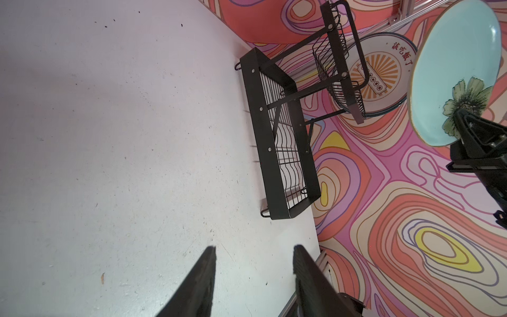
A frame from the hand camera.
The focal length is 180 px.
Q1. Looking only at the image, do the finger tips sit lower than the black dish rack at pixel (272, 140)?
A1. yes

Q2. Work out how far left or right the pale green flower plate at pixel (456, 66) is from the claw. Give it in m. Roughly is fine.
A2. 0.32 m right

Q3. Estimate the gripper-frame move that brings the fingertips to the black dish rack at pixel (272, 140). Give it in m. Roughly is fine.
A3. 0.04 m right / 0.07 m down / 0.31 m forward

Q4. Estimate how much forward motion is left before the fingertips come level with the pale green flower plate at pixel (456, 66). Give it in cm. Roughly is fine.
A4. 24 cm

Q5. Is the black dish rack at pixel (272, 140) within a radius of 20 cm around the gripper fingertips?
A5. no

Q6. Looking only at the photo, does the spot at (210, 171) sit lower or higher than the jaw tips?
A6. higher

